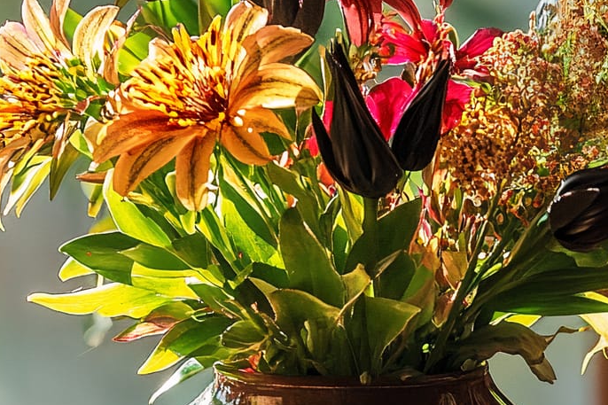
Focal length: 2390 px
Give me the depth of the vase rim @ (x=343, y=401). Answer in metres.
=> 1.078m.
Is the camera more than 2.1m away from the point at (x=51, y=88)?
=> No.
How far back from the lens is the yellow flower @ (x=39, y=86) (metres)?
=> 1.097m.
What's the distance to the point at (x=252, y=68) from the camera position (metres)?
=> 1.019m.
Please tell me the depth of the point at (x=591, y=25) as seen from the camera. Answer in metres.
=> 1.059m.
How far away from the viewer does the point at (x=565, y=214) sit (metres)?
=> 1.011m.
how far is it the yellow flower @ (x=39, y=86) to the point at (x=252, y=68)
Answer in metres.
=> 0.127m.
